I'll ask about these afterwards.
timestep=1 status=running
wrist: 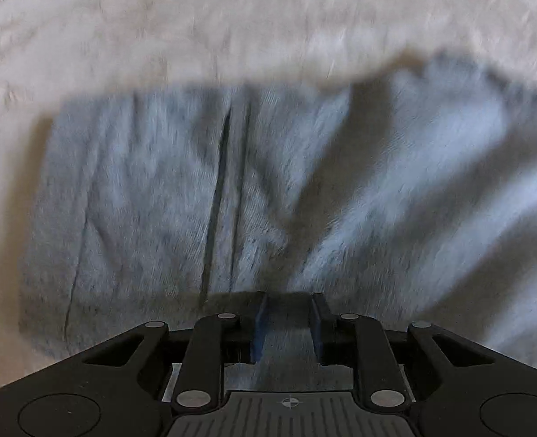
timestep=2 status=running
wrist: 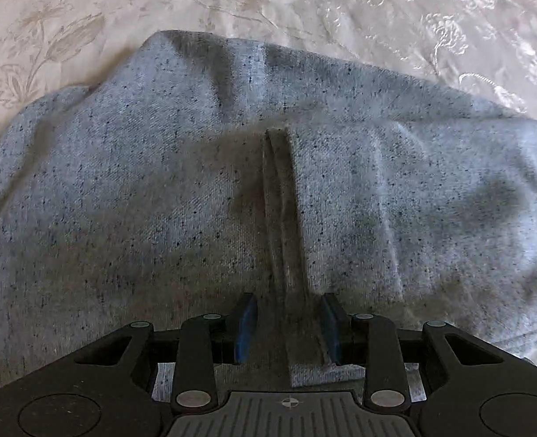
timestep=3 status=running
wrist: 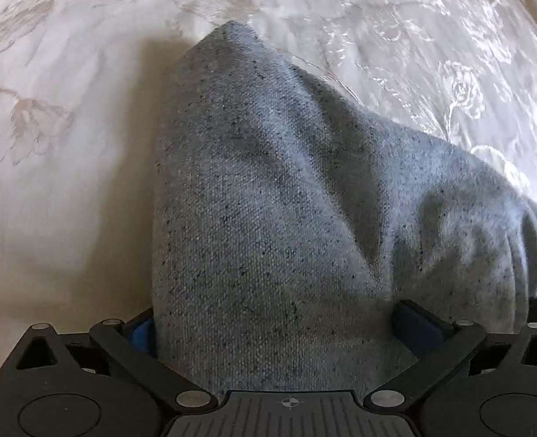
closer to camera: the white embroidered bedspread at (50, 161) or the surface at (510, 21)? the white embroidered bedspread at (50, 161)
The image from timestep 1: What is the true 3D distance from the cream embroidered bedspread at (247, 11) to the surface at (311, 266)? 8.0 in
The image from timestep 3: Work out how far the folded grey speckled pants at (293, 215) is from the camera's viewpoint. 4.4 in
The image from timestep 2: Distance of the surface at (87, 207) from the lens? 5.7 in
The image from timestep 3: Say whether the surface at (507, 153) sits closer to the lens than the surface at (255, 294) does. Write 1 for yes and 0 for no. 0
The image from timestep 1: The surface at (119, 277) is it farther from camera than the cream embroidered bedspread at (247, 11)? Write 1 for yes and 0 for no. 0
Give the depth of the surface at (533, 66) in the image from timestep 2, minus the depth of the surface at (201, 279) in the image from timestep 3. 5.4 in
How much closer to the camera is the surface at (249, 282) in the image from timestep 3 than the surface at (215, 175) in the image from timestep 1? 2.6 in
